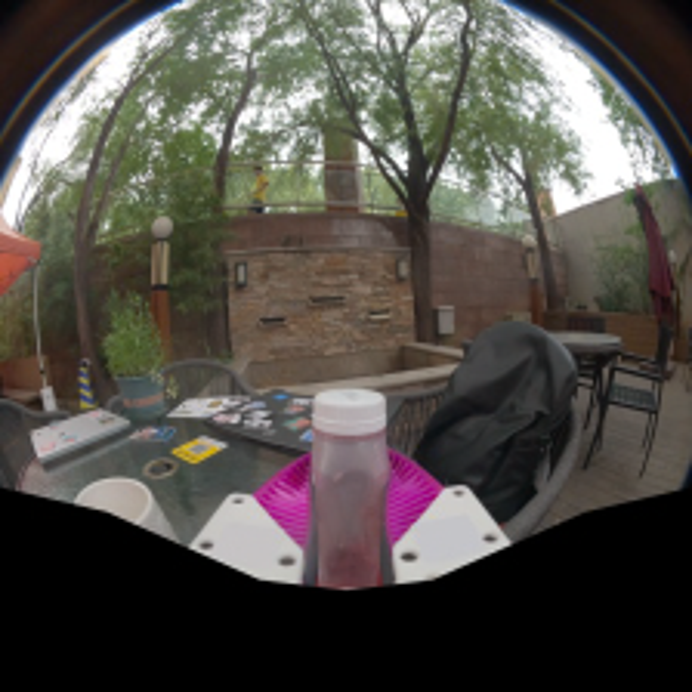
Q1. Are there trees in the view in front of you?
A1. Yes, there are.

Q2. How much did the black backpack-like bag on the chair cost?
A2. Can't tell from the photo.

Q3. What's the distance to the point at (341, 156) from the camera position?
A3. 11.1 feet

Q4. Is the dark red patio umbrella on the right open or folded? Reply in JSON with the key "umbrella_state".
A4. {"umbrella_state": "folded"}

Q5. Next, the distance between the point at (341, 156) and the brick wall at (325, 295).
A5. 7.4 feet

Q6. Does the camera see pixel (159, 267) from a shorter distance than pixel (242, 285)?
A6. Yes

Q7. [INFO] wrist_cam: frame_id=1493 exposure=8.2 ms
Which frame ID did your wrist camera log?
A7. The logged frame ID is 1493.

